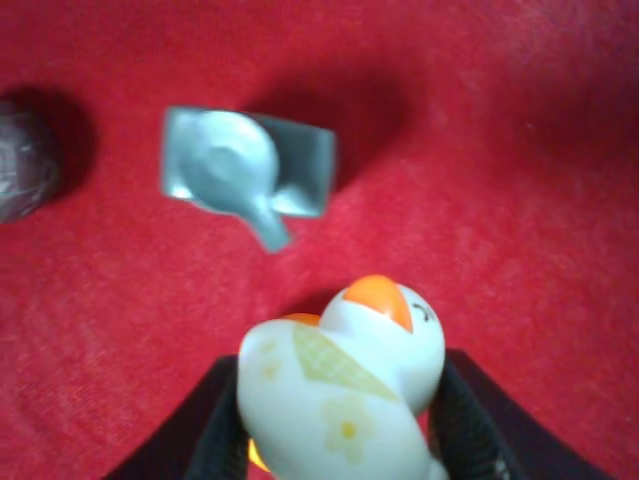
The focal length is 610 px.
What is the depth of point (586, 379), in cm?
34.5
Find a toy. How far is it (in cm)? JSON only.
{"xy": [335, 385], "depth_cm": 9.4}
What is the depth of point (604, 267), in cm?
33.4
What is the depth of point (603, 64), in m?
0.313
